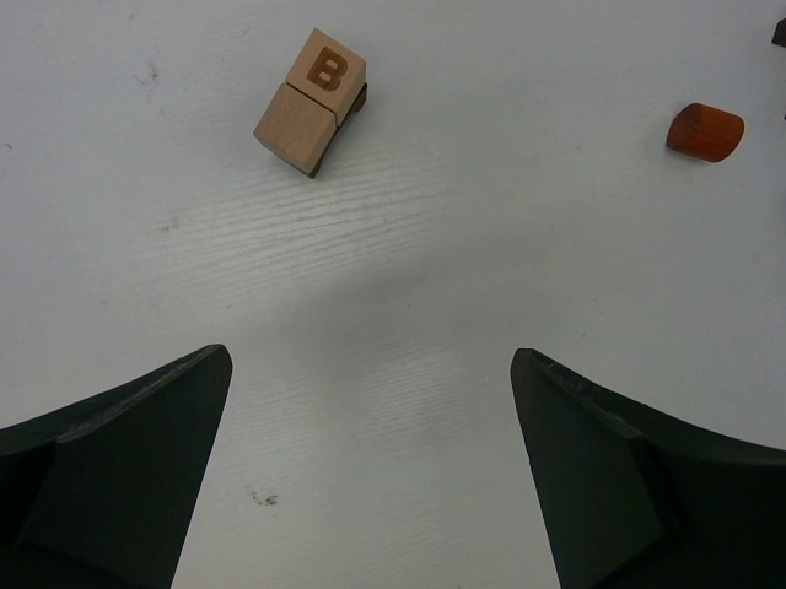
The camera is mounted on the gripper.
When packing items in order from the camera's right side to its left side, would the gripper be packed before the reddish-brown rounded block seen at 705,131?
No.
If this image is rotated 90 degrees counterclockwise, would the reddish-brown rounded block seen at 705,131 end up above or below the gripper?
Above.
